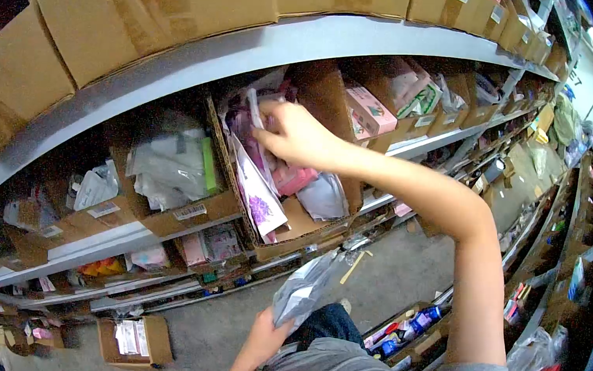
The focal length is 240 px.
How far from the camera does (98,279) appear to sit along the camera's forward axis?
1.657 ft

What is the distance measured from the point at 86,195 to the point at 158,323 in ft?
3.72

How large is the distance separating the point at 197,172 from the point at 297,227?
0.590 feet

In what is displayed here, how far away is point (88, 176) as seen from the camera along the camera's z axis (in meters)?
0.28

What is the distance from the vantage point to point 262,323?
0.29m

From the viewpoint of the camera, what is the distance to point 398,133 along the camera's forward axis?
456 mm

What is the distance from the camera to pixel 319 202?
375mm

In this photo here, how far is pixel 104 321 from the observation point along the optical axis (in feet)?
2.79

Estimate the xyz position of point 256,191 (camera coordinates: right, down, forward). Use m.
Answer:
(-0.045, 0.006, 0.266)

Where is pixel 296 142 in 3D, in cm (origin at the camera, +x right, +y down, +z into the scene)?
(0.0, -4.4, 24.2)

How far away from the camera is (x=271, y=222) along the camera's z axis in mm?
259

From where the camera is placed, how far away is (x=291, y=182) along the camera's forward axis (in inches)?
14.59

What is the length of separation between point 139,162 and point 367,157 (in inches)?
12.29

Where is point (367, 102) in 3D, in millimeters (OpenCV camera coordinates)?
(136, -156, 422)

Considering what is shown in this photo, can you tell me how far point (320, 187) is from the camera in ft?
1.26
